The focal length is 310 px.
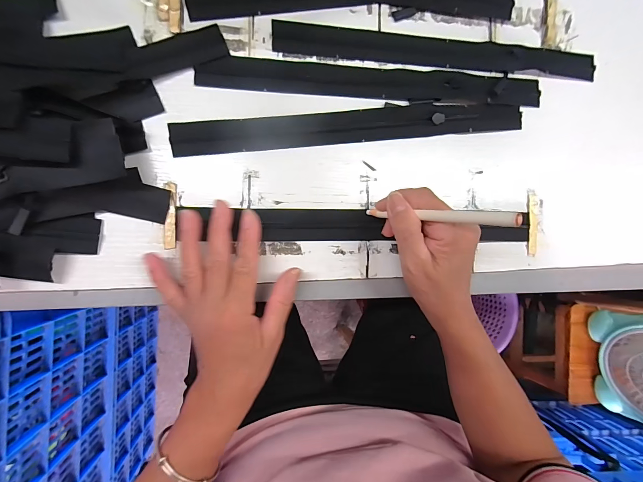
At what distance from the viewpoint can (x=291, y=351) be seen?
0.48m

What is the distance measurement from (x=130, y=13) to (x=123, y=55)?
41 mm

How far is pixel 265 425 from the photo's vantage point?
0.36m

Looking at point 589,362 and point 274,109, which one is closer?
point 274,109

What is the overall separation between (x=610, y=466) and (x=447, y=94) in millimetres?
756

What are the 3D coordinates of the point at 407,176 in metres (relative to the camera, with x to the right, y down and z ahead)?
(0.087, -0.065, 0.316)

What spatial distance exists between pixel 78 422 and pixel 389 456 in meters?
0.60

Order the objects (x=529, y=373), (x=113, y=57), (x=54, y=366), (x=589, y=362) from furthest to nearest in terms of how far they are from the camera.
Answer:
(x=529, y=373)
(x=589, y=362)
(x=54, y=366)
(x=113, y=57)

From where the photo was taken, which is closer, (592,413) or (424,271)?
(424,271)

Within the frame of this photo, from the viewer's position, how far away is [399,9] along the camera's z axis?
1.034 feet

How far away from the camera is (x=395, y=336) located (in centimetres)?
48.1

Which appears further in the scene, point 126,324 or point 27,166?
point 126,324

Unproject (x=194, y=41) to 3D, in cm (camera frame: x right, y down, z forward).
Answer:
(-11.5, -18.2, 28.5)

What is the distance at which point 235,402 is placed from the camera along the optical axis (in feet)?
0.85

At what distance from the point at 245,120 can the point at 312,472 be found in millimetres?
322

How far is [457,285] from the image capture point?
0.26 meters

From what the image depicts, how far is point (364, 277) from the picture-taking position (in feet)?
1.01

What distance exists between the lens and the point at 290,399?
1.539 ft

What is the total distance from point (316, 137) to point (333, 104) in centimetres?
3.5

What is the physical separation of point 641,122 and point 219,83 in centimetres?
49.0

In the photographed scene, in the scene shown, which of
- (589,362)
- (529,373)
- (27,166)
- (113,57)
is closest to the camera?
(27,166)

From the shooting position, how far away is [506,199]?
1.096 ft

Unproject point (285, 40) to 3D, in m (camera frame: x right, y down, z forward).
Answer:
(-0.034, -0.192, 0.300)
